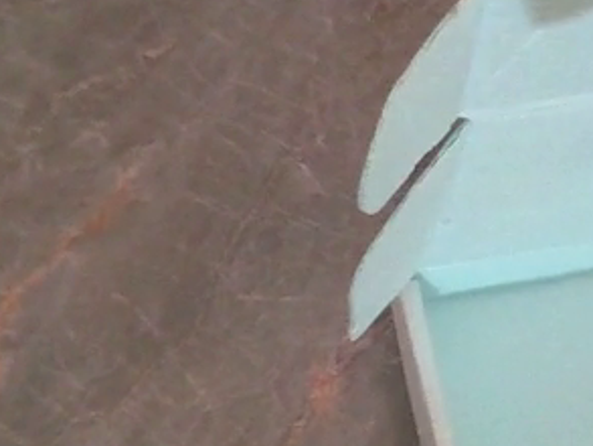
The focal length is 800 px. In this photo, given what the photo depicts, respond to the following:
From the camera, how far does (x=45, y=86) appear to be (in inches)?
12.38

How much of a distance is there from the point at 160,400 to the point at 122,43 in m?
0.135

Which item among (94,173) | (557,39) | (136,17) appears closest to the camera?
(557,39)

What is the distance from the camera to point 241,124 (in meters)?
0.311

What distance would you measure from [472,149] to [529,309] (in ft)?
0.420

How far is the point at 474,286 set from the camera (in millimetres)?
284

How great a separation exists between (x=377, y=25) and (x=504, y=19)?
0.648ft

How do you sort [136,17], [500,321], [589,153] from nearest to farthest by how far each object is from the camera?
[589,153] < [500,321] < [136,17]

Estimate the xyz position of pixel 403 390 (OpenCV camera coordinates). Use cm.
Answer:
(3.8, 6.0, 28.0)

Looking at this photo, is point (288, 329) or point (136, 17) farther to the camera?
point (136, 17)

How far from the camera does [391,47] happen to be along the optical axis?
0.323 meters

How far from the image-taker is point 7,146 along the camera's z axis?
30.7cm

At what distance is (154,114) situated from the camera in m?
0.312

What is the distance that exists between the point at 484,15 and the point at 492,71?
0.017 meters

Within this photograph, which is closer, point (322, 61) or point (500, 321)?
point (500, 321)

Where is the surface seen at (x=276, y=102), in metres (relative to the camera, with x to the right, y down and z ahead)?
(-0.007, -0.045, 0.314)

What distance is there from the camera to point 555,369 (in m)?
0.277

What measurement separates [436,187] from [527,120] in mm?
32

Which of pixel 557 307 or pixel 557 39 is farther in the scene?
pixel 557 307

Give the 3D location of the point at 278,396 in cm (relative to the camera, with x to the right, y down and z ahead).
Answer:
(-0.6, 6.1, 27.9)

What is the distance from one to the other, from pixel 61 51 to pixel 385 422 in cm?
18.1

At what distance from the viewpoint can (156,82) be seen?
0.316 metres

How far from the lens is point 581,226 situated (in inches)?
9.35
